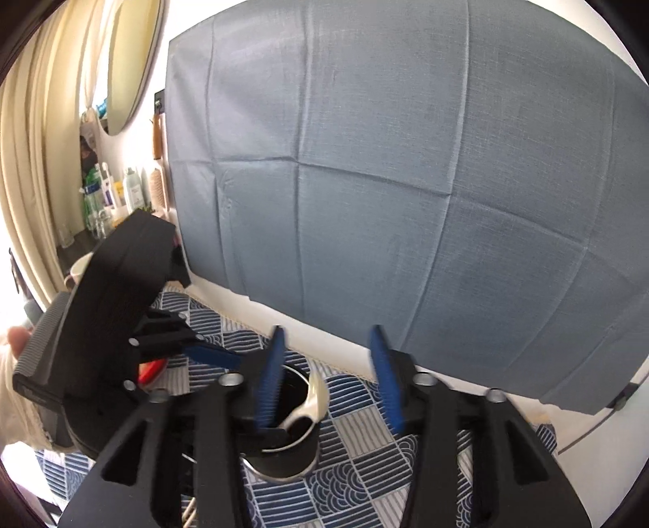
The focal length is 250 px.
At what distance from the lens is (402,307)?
36.3cm

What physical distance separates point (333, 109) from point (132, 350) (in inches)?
12.72

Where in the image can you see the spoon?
(310, 402)

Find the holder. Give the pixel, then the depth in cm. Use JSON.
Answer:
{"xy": [284, 459], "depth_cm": 18.2}

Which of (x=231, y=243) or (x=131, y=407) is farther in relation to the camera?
(x=231, y=243)

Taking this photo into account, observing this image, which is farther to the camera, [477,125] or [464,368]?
[464,368]

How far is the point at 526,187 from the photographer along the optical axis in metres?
0.203

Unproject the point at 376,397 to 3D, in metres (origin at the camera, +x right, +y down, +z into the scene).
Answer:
(0.087, 0.210, 0.367)

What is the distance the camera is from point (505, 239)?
24.2 centimetres

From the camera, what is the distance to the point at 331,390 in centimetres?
37.9

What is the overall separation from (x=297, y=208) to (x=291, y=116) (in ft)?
0.451

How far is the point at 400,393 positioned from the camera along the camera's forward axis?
0.075 m

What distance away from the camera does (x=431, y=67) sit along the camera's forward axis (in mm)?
192

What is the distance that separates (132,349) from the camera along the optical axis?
0.116m

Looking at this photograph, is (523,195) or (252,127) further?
(252,127)

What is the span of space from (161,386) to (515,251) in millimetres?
577

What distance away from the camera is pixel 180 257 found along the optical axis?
0.609 meters

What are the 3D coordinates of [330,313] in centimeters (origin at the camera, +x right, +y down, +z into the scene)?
(1.2, 7.8, 44.5)

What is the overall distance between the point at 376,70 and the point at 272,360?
0.312 m
